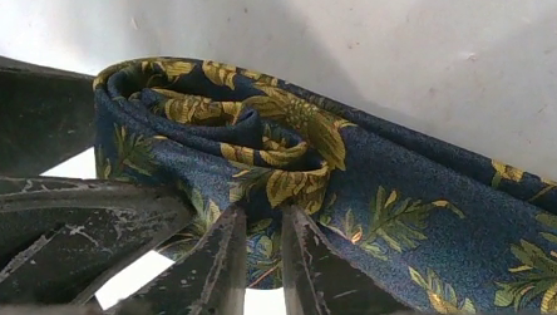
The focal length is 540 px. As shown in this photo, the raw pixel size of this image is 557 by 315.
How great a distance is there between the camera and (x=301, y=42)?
161 mm

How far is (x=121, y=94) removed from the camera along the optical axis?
0.512ft

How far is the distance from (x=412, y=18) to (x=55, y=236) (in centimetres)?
10.6

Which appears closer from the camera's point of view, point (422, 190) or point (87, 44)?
point (422, 190)

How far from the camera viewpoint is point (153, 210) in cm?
14.7

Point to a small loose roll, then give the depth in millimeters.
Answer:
(230, 118), 159 millimeters

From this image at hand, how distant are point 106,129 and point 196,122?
0.026 metres

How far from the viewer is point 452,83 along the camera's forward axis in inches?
5.37

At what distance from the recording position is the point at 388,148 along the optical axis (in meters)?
0.141

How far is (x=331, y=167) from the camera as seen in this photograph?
150 millimetres

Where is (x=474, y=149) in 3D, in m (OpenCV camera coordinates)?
(0.049, -0.002, 0.137)

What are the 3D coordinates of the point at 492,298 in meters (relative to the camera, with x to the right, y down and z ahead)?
(0.049, 0.032, 0.126)

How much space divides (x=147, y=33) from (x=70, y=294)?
0.341ft

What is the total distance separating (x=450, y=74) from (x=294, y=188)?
0.162ft

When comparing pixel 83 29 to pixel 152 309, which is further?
pixel 83 29

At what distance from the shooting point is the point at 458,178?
0.130m

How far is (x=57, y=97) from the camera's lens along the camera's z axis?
0.599ft

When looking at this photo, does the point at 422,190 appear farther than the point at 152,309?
Yes
